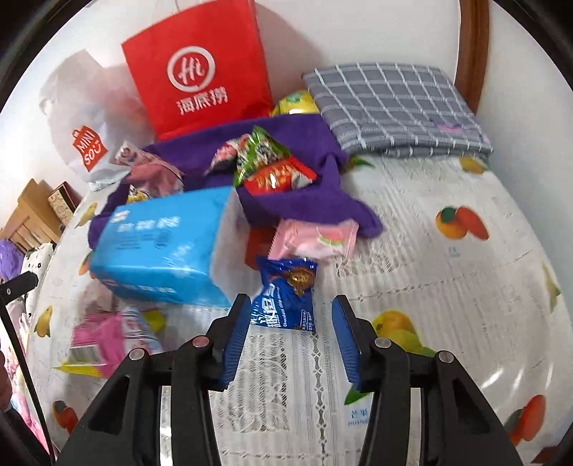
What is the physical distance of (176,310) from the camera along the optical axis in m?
0.18

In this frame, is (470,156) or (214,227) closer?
(214,227)

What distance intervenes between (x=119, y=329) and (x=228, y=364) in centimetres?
11.1

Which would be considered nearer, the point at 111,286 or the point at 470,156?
the point at 111,286

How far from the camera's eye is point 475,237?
0.600 feet

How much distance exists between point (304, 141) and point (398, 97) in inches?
8.50

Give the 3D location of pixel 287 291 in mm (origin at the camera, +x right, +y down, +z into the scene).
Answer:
(-3, 35, 160)

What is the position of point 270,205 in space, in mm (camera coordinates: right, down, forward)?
(-19, -35, 203)

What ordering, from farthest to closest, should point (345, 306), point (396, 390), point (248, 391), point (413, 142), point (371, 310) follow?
point (413, 142)
point (371, 310)
point (248, 391)
point (345, 306)
point (396, 390)

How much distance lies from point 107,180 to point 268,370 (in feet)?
1.69

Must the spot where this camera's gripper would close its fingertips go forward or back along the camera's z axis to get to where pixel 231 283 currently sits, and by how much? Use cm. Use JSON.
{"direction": "forward", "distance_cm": 3.6}

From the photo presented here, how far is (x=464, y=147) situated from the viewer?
0.26m

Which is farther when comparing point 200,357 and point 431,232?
point 431,232

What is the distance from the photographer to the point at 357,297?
16.8 cm

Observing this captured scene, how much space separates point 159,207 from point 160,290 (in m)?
0.07

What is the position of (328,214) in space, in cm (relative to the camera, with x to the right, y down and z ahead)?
(3.4, -2.6, 19.5)

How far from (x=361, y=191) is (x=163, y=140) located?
0.37 metres

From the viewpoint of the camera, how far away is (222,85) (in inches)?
10.99

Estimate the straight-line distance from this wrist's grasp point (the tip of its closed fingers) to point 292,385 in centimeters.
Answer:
6.3

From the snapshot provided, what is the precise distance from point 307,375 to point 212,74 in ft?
1.34

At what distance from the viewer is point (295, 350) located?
0.15m

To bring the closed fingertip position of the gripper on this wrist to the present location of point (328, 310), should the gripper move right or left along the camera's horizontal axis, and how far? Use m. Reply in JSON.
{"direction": "right", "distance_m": 0.028}

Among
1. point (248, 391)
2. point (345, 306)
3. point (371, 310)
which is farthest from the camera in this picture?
point (371, 310)

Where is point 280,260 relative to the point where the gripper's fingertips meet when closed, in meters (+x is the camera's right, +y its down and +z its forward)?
(-0.010, -0.023, 0.049)

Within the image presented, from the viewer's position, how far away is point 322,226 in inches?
6.95

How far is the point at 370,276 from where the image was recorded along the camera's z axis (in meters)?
0.18

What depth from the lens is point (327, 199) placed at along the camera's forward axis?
189mm
